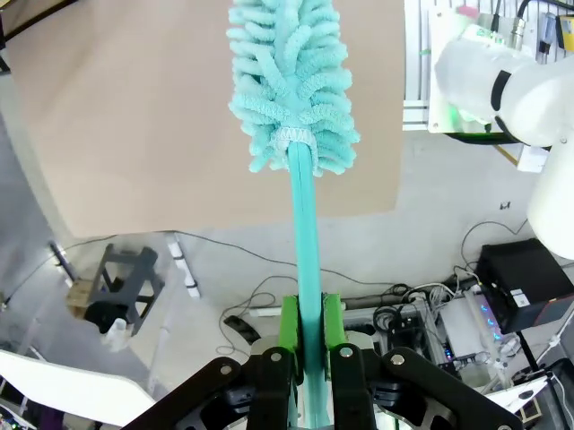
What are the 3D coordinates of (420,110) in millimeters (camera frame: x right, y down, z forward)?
(234, -202, 541)

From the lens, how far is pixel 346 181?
47.9cm

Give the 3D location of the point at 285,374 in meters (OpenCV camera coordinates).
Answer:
(-0.002, 0.048, 0.093)

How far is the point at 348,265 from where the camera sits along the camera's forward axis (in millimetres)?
1737

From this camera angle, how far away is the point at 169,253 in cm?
172.3

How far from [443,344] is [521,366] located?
2042mm

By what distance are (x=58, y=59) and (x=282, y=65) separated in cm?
43.4

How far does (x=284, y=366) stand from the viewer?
98mm

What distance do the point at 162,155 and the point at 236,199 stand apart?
13.1cm

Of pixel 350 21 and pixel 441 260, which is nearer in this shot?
pixel 350 21

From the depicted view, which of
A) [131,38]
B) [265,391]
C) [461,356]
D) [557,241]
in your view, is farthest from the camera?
[461,356]

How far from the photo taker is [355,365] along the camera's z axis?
3.73 inches

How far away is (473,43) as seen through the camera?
1.354ft

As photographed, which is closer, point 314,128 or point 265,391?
point 265,391

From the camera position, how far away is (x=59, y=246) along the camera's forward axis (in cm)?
173.7

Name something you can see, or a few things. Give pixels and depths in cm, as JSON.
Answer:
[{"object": "fluffy duster", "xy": [291, 81], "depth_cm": 13.4}]

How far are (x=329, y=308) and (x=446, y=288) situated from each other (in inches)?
76.82

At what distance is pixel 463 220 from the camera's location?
5.140 ft
